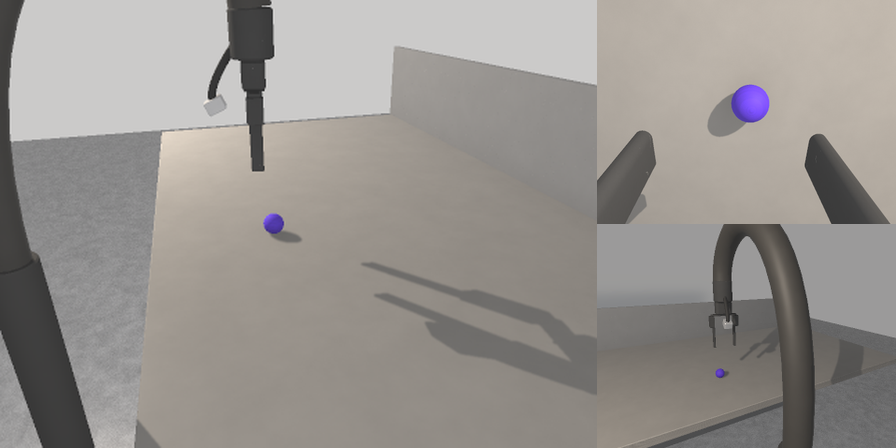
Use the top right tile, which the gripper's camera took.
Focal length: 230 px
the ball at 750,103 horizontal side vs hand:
right
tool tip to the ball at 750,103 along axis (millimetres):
111
